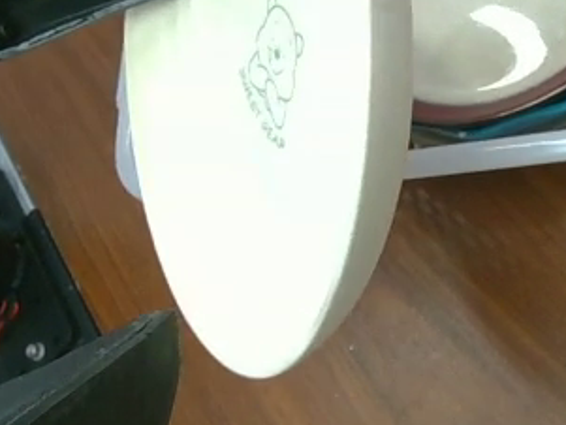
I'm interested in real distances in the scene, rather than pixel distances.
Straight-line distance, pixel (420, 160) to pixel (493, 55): 7.5 centimeters.
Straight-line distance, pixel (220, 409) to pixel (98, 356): 39.0 centimeters.
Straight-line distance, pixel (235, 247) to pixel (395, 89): 12.2 centimeters.
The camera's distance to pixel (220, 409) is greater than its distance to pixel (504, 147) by 17.7 centimeters.
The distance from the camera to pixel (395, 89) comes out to 16.3 centimeters.
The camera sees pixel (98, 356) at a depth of 11.9 centimeters.
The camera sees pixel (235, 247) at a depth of 27.0 centimeters.
